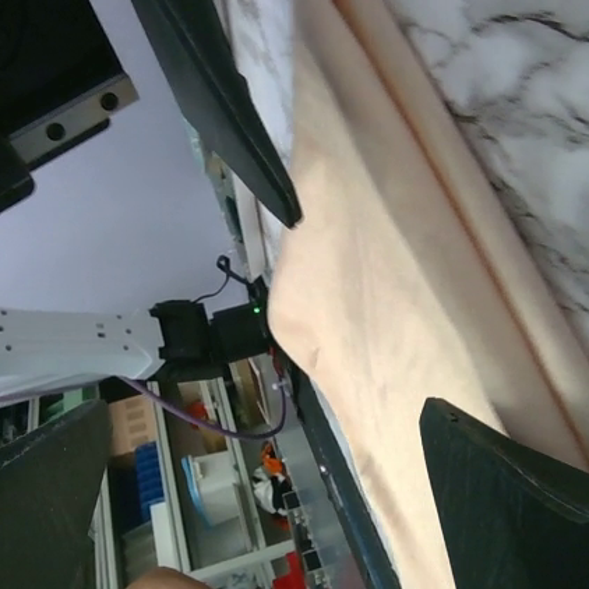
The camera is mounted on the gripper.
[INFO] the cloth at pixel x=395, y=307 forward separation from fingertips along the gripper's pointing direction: 6 cm.
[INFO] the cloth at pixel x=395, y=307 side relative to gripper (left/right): Right.
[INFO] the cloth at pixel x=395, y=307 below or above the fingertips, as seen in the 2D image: Above.
